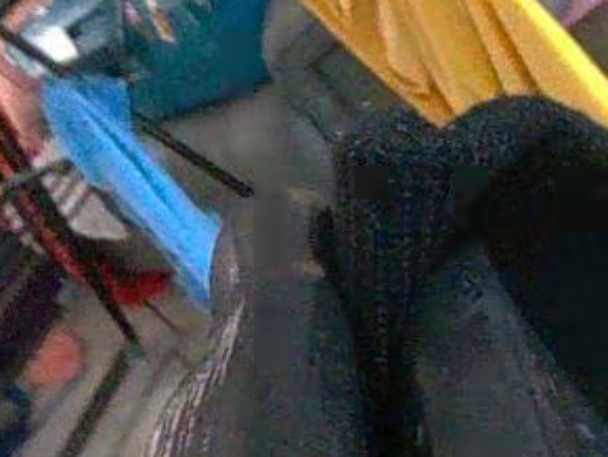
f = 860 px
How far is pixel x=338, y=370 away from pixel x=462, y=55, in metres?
0.723 m
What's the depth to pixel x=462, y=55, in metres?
0.752 m
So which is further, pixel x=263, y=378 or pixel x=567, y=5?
pixel x=567, y=5
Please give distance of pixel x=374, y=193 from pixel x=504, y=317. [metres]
0.014 m
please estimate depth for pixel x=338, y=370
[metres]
0.062 m
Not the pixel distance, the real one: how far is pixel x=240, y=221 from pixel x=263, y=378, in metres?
0.022 m
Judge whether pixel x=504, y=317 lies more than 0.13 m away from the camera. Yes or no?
no
